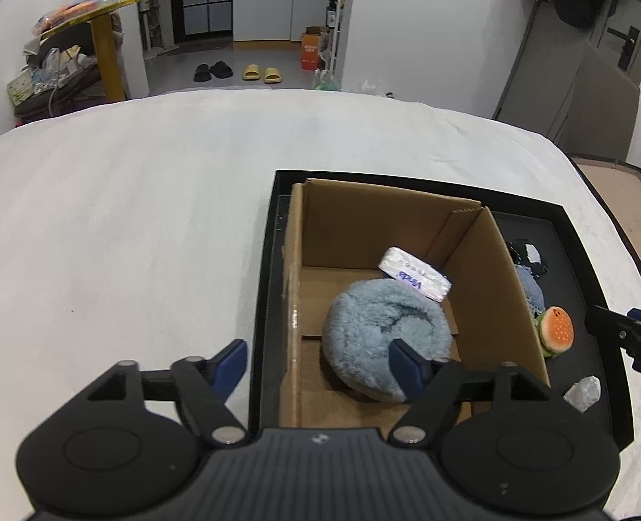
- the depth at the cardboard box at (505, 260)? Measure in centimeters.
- That's 19.3cm.
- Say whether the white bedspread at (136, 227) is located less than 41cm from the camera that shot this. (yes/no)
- yes
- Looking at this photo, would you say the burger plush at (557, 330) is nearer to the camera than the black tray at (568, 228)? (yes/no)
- yes
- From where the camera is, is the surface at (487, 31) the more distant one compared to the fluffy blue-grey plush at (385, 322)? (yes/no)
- yes
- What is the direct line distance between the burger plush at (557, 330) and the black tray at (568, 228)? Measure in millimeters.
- Around 194mm, point to point.
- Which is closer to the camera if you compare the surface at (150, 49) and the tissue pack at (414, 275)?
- The tissue pack at (414, 275) is closer.
